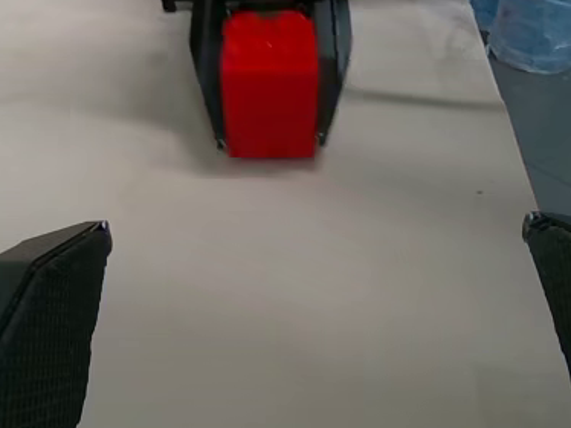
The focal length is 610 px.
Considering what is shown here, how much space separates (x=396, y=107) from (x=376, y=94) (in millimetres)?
12

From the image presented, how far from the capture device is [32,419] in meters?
0.068

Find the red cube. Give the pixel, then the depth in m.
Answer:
[269,84], 0.195 m

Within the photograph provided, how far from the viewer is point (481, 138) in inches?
9.14

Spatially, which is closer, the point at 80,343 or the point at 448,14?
the point at 80,343

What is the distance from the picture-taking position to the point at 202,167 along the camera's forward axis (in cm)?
21.2

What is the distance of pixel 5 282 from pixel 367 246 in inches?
5.11

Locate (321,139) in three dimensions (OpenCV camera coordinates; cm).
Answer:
(1.3, -2.7, 21.6)

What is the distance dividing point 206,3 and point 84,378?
0.179 meters

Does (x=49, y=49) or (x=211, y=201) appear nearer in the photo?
(x=211, y=201)

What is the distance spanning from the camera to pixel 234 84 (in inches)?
7.70

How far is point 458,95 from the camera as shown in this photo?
0.830ft

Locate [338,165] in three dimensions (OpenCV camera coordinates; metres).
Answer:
(0.019, -0.017, 0.216)

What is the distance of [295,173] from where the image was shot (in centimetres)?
21.2

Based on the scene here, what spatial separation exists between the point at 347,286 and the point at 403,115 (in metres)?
0.094

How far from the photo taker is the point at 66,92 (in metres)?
0.243

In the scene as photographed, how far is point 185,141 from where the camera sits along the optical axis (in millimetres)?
223
